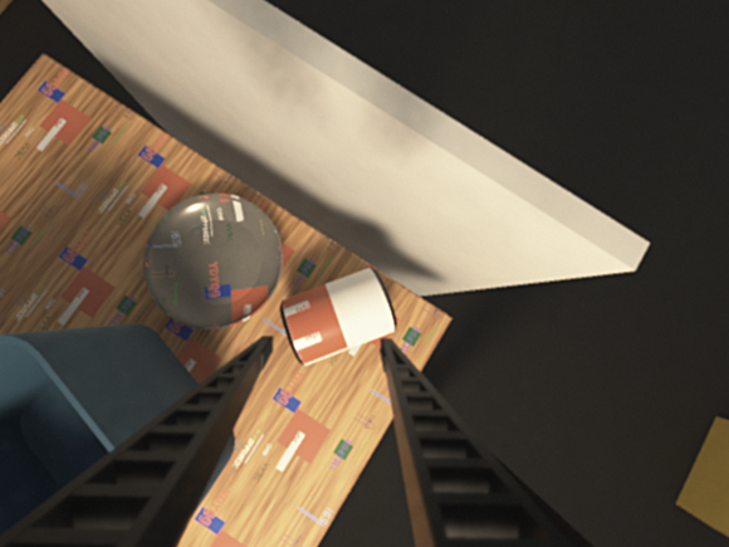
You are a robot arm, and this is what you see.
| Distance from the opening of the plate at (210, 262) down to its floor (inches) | 0.7 |
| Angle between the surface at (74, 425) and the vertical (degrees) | 90 |
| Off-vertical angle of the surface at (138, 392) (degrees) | 0 |
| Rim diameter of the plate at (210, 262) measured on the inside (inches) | 6.0 |
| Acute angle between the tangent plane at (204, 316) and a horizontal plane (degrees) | 31 |
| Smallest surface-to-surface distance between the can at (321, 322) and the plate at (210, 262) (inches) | 0.7 |
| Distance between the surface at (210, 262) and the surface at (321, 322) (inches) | 6.5 |
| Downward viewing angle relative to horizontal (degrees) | 83 |
